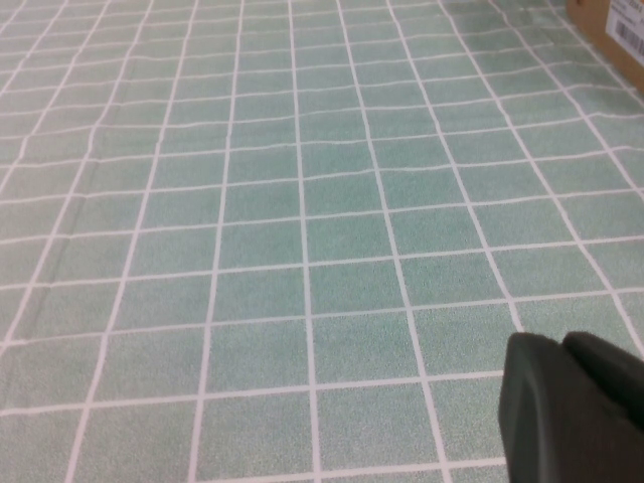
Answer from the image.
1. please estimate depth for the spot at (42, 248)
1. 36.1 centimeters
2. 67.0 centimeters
1.
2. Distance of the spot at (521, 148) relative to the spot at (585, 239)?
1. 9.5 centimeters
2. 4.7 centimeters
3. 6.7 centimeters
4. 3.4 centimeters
1.
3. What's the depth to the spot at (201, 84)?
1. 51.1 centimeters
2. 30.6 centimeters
1.
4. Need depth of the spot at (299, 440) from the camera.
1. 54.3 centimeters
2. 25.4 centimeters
2.
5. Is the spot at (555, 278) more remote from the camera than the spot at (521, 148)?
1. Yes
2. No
2.
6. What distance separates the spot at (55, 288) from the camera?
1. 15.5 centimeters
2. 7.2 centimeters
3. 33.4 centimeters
3.
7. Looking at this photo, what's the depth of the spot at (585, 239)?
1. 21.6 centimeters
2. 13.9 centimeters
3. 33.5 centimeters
3.
